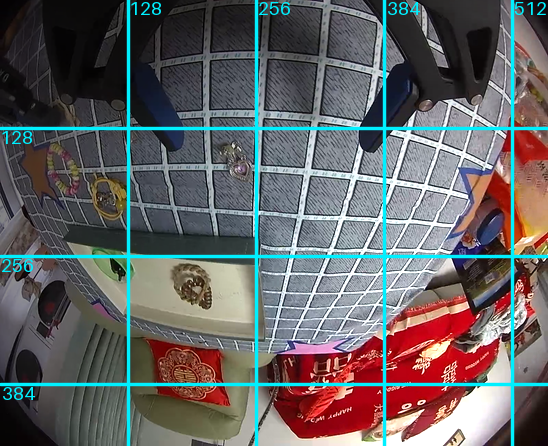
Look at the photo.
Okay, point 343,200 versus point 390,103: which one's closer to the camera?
Point 390,103.
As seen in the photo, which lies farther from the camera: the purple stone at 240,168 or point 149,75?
The purple stone at 240,168.
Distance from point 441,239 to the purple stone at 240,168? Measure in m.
0.247 m.
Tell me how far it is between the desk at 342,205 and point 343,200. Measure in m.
0.005 m.
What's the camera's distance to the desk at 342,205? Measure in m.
0.179 m.
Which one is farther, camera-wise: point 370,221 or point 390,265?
Point 390,265.
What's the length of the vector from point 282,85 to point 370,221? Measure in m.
0.143 m.
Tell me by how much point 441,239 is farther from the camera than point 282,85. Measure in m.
0.075 m.
